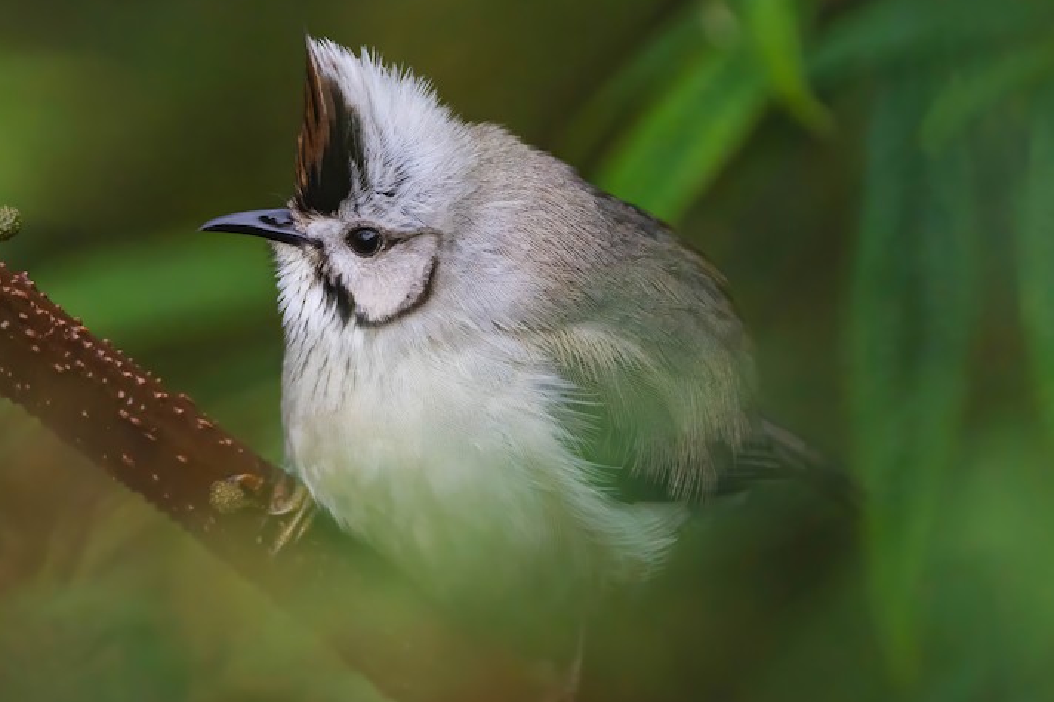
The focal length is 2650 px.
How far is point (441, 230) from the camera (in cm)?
36.1
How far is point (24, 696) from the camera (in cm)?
40.8
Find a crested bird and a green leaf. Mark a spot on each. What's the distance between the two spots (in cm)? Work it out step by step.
Crested bird: at (501, 360), depth ≈ 35.7 cm
Green leaf: at (906, 341), depth ≈ 36.6 cm
Difference across the image ≈ 5.7 cm
Depth difference = 36.6 − 35.7 = 0.9 cm
Distance = √(difference across the image² + depth difference²) = √(5.7² + 0.9²) = 5.8 cm
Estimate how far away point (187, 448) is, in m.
0.272
